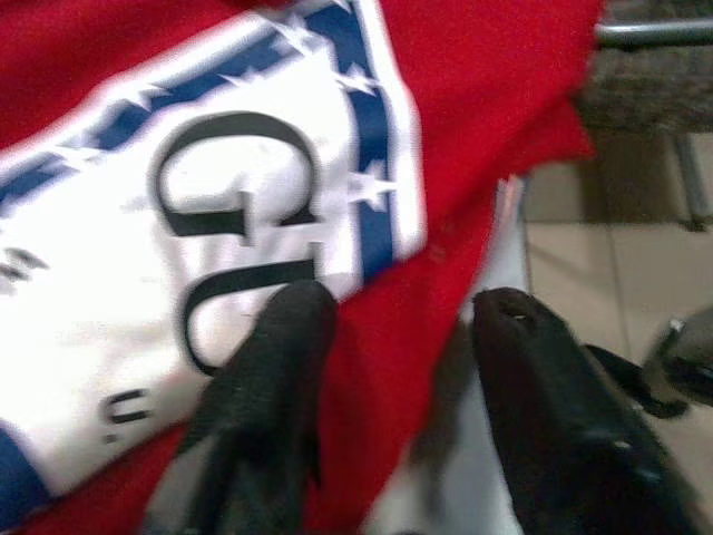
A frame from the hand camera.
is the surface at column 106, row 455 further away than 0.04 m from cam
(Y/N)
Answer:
Y
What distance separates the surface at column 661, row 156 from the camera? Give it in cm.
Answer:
88.2 cm
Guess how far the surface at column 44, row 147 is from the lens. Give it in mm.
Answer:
123 mm
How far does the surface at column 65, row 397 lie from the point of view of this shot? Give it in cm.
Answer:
9.2 cm
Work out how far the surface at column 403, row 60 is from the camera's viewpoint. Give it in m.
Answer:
0.132 m
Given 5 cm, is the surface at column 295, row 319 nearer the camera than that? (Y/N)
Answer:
N
